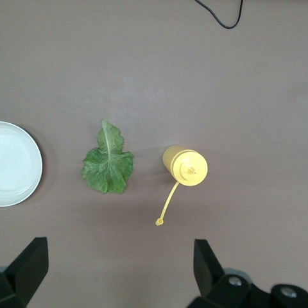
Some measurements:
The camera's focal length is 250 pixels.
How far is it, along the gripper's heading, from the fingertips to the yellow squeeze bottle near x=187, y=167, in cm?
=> 25.9 cm
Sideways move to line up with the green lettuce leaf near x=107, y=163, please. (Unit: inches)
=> left: 2.4 in
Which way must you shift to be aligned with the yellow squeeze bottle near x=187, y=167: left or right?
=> right
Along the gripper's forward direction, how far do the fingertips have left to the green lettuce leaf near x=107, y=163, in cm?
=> 41.9 cm
